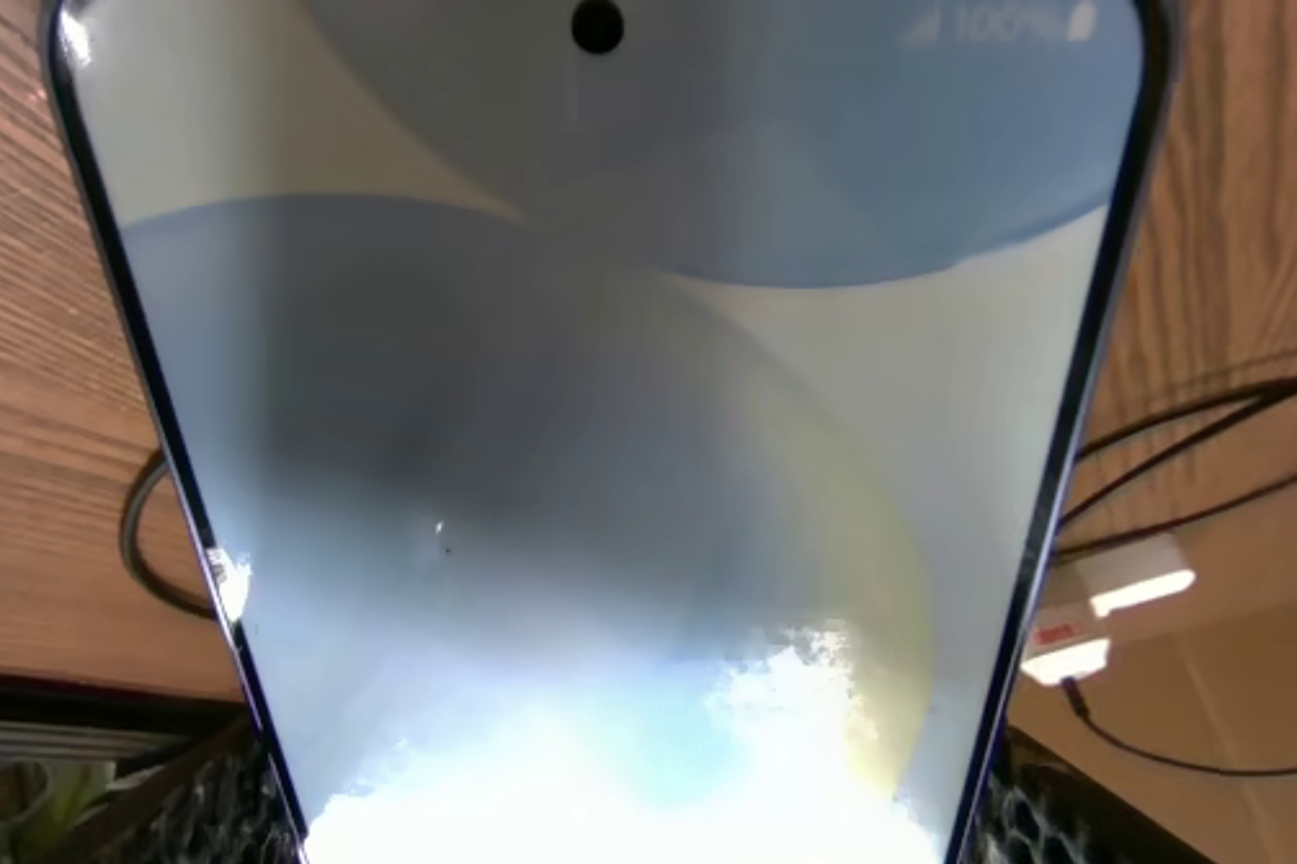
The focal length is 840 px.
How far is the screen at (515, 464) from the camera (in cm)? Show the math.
Real size ≈ 7.3 cm
Edge pixels: (176, 464), (1071, 464)
Apparent size = 1071 - 176 = 895 px
Depth = focal length · real size / apparent size = 840 · 7.3 / 895 = 6.9 cm
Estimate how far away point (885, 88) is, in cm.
5.5
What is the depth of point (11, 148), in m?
0.138
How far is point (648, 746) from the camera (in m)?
0.082
